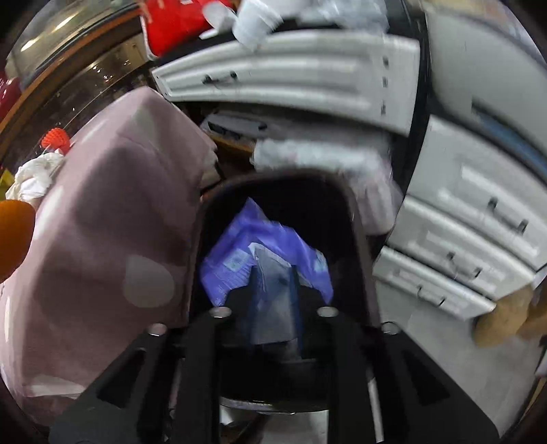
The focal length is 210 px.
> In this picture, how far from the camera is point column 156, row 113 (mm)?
Around 221 millimeters
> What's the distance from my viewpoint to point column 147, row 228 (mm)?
Around 190 millimeters
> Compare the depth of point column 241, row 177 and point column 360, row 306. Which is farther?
Point column 241, row 177
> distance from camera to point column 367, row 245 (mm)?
Around 212 millimeters
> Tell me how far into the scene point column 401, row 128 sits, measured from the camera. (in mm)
Around 253 millimeters
